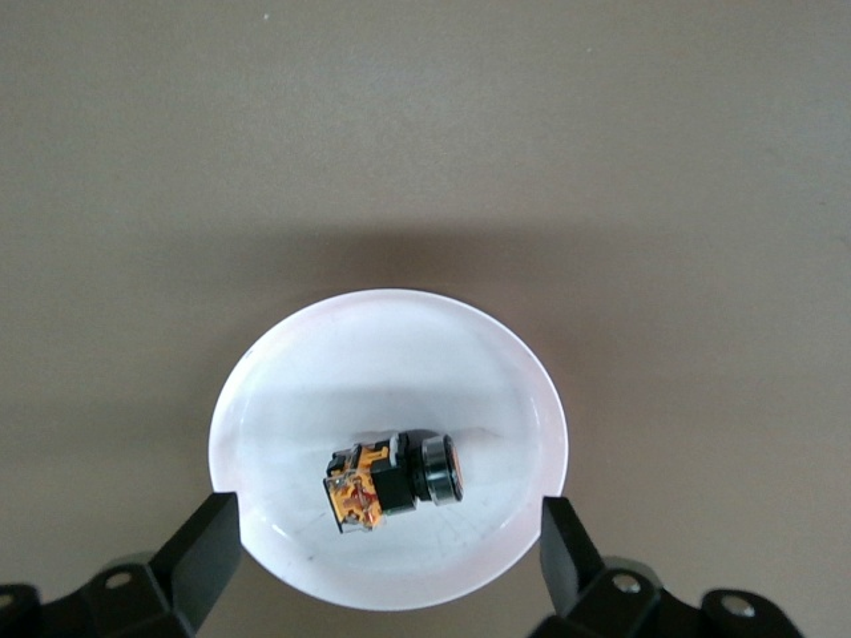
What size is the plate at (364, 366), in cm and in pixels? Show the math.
Physical size ≈ 18.7 cm
Edges: (209, 449), (567, 449)
Size in the image = 567 - 209 = 358 px
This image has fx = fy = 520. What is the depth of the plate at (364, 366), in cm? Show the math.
Distance = focal length × physical size / size in the image = 520 × 18.7 / 358 = 27.2 cm
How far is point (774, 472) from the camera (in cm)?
30.3
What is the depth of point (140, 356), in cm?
26.4
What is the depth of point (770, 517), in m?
0.311
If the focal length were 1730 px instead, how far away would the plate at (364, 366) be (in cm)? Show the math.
Distance = focal length × physical size / size in the image = 1730 × 18.7 / 358 = 90.4 cm
